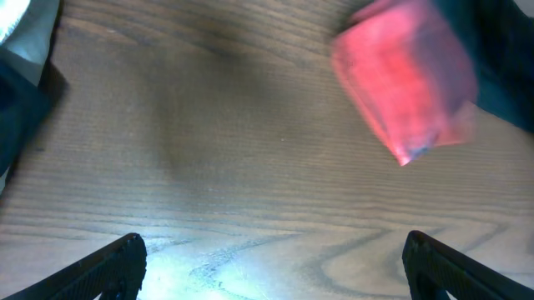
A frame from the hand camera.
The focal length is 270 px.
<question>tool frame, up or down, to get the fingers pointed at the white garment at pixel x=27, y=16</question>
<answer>Up</answer>
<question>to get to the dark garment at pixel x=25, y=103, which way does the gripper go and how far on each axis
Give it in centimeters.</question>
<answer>16.9 cm to the left, then 1.9 cm up, then 11.1 cm forward</answer>
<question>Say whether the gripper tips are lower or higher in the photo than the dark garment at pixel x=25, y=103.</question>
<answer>Lower</answer>
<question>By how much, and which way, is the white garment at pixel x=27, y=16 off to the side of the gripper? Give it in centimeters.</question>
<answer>18.2 cm to the left</answer>
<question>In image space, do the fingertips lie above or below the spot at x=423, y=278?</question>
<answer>Above</answer>
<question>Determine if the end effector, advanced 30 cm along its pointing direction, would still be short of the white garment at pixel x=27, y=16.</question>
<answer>No</answer>
